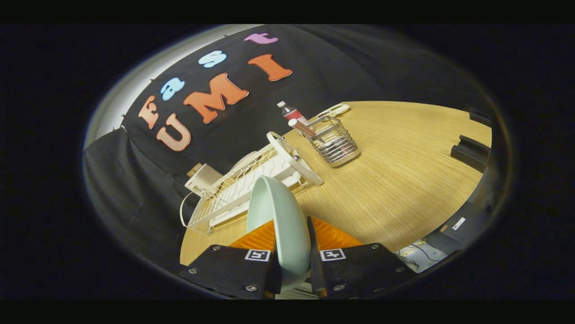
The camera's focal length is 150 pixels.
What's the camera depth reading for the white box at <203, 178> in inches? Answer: 26 in
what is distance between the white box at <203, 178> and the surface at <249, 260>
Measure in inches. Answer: 28 in
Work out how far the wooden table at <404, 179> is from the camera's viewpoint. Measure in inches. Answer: 7 in
